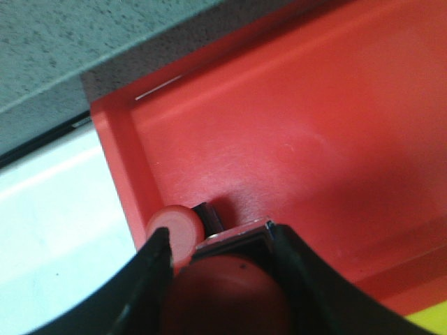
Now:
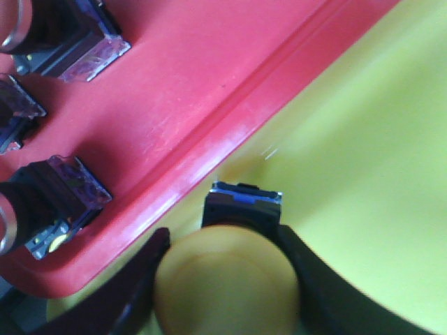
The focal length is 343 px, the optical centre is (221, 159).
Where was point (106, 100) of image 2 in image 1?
hidden
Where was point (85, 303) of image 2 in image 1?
on the gripper
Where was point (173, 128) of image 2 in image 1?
hidden
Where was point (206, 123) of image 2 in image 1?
hidden
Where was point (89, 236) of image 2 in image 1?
out of view
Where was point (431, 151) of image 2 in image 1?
out of view
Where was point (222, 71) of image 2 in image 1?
[363, 258]
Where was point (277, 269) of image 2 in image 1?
moved
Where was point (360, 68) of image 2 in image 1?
out of view
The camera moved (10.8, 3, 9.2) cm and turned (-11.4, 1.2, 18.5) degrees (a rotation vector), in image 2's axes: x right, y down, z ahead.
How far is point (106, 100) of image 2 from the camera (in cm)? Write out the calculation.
Same point in image 1: hidden, so can't triangulate
Depth by eye ~ 18.9 cm
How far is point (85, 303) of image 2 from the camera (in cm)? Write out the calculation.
Same point in image 1: it moves with the camera, so can't triangulate
Depth by eye ~ 7.2 cm
